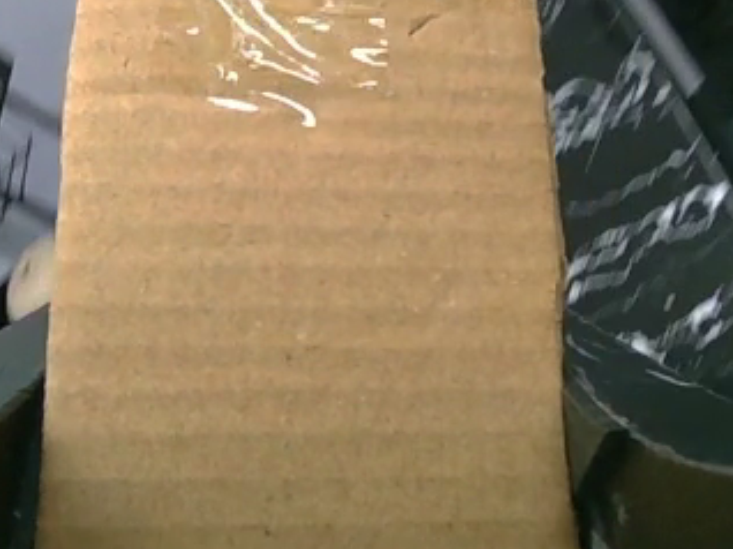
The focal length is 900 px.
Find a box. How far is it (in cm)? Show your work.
Location: (305, 480)
Edges: (58, 259), (560, 256)
Span in pixels = sqrt((560 - 58)^2 + (259 - 256)^2) = 502 px
Physical span: about 4.9 cm
Distance from the camera = focal length * physical span / span in pixels = 900 * 4.9 / 502 = 8.8 cm
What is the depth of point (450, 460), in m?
0.083
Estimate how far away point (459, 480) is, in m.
0.082
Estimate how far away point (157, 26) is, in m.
0.093
